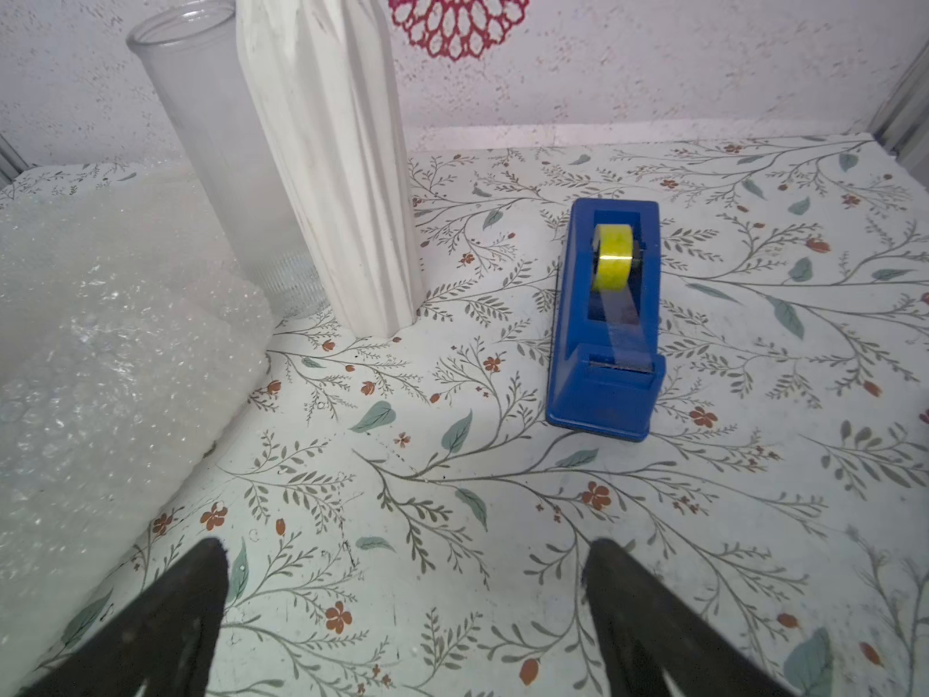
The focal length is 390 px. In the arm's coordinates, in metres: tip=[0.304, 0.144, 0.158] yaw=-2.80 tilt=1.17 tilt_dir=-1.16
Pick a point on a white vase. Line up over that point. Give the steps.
White vase: at (313, 47)
Going straight down, the gripper lands at: (454, 633)
Gap right in the picture: about -0.036 m
Gap up in the picture: about 0.185 m
Picture right, in the arm's axes = (cos(yaw), sin(yaw)) = (cos(-2.80), sin(-2.80)) = (-0.942, -0.335)
Picture up, in the arm's axes = (-sin(yaw), cos(yaw)) = (0.335, -0.942)
Move = gap right * picture right + gap up * picture up = -0.036 * (-0.942, -0.335) + 0.185 * (0.335, -0.942) = (0.096, -0.162) m
New position = tip + move = (0.304, 0.144) + (0.096, -0.162) = (0.400, -0.018) m
Distance to move = sqrt(0.096^2 + (-0.162)^2) = 0.188 m
Already lined up (within 0.02 m)? 0.188 >= 0.02, so no
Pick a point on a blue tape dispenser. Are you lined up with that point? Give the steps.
Blue tape dispenser: at (607, 364)
Going straight down, the gripper lands at: (454, 633)
Gap right in the picture: about 0.096 m
Gap up in the picture: about 0.107 m
Picture right, in the arm's axes = (cos(yaw), sin(yaw)) = (cos(-2.80), sin(-2.80)) = (-0.942, -0.335)
Picture up, in the arm's axes = (-sin(yaw), cos(yaw)) = (0.335, -0.942)
Move = gap right * picture right + gap up * picture up = 0.096 * (-0.942, -0.335) + 0.107 * (0.335, -0.942) = (-0.055, -0.133) m
New position = tip + move = (0.304, 0.144) + (-0.055, -0.133) = (0.249, 0.011) m
Distance to move = sqrt((-0.055)^2 + (-0.133)^2) = 0.144 m
Lined up (within 0.02 m)? 0.144 >= 0.02, so no
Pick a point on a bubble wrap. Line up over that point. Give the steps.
Bubble wrap: at (104, 419)
Going straight down, the gripper lands at: (454, 633)
Gap right in the picture: about -0.175 m
Gap up in the picture: about 0.080 m
Picture right, in the arm's axes = (cos(yaw), sin(yaw)) = (cos(-2.80), sin(-2.80)) = (-0.942, -0.335)
Picture up, in the arm's axes = (-sin(yaw), cos(yaw)) = (0.335, -0.942)
Move = gap right * picture right + gap up * picture up = -0.175 * (-0.942, -0.335) + 0.080 * (0.335, -0.942) = (0.192, -0.017) m
New position = tip + move = (0.304, 0.144) + (0.192, -0.017) = (0.496, 0.127) m
Distance to move = sqrt(0.192^2 + (-0.017)^2) = 0.193 m
Already lined up (within 0.02 m)? 0.193 >= 0.02, so no
